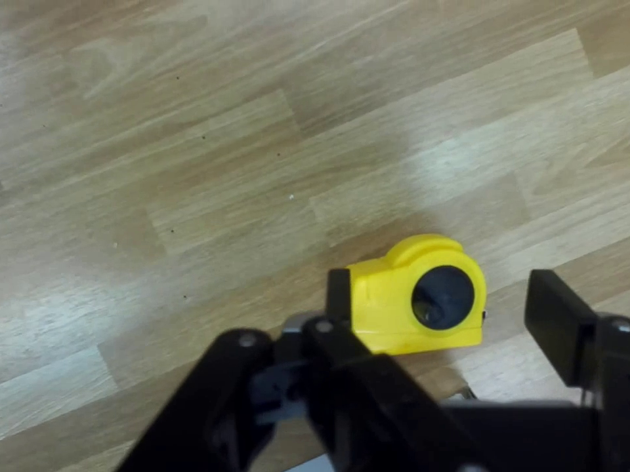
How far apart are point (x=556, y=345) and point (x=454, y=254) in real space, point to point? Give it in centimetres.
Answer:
5.4
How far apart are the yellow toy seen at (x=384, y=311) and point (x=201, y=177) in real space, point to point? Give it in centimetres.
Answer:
10.9
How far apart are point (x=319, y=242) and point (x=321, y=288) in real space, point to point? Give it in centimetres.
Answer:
2.2
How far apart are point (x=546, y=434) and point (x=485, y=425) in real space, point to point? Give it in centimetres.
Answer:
1.1
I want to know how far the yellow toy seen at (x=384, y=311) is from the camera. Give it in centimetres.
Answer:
18.5
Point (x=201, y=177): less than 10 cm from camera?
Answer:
No.
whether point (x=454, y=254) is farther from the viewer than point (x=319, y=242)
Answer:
No.
